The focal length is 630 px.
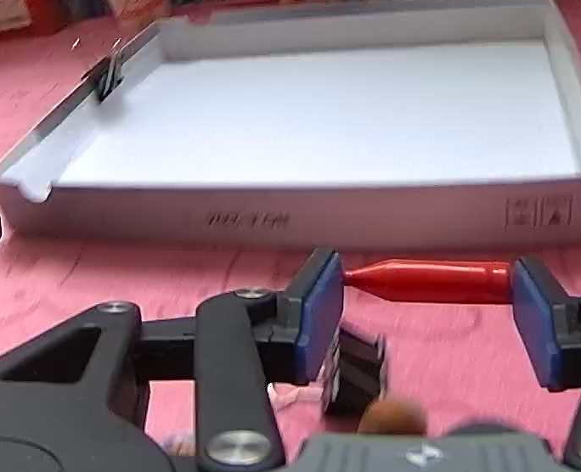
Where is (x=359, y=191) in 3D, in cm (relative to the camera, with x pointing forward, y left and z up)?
(25.2, -2.8, 1.8)

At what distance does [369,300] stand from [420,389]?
49mm

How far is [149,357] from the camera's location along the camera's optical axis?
9.5 cm

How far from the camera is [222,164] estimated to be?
1.143 feet

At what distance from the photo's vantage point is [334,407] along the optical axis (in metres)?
0.206

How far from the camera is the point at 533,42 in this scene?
15.77 inches

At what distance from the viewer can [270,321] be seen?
104 millimetres

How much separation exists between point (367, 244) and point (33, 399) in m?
0.209

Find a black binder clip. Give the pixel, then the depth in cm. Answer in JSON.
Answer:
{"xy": [353, 376], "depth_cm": 20.8}

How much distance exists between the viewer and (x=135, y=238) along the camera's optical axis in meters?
0.302

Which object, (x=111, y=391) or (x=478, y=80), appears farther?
(x=478, y=80)

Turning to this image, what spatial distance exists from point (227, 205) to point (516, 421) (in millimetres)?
148

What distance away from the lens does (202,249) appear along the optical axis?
0.957ft

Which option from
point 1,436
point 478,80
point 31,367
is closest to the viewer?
point 1,436

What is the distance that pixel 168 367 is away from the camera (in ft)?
0.315

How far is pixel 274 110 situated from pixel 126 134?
9.7cm

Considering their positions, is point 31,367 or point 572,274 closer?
point 31,367

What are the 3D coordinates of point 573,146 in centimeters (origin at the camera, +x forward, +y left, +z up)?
(29.8, -14.4, 4.3)
